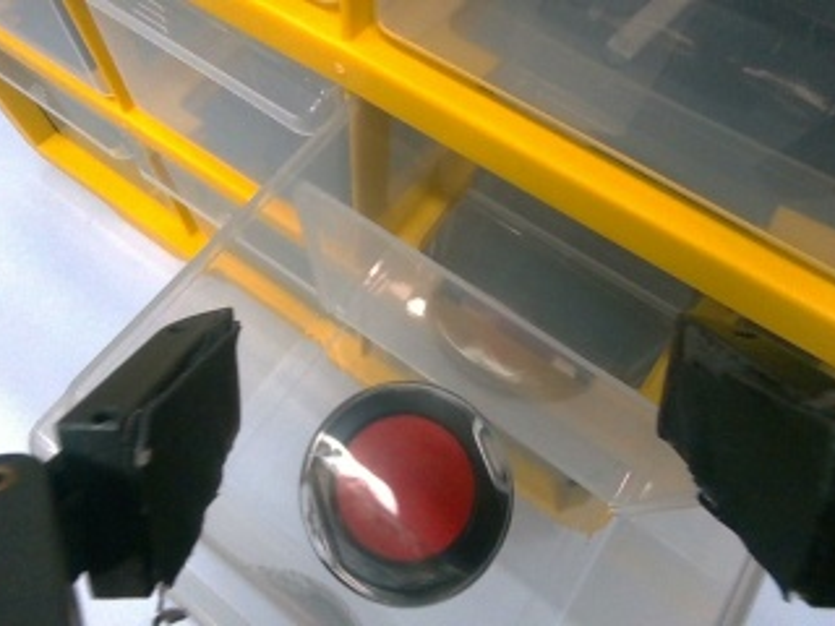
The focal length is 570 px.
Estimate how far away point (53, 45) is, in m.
0.23
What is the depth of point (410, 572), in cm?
15.8
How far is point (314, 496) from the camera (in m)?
0.16
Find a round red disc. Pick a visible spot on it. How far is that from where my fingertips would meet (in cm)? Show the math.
Where the fingertips would meet: pixel (438, 345), depth ≈ 11.2 cm
Round red disc: pixel (408, 476), depth ≈ 16.6 cm
Forward = object depth − fingertip depth = 16.6 − 11.2 = 5.4 cm
Right of the fingertips ≈ -0.4 cm
Down from the fingertips ≈ 4.1 cm
Total distance = √(forward² + right² + down²) = √(5.4² + (-0.4)² + 4.1²) = 6.8 cm
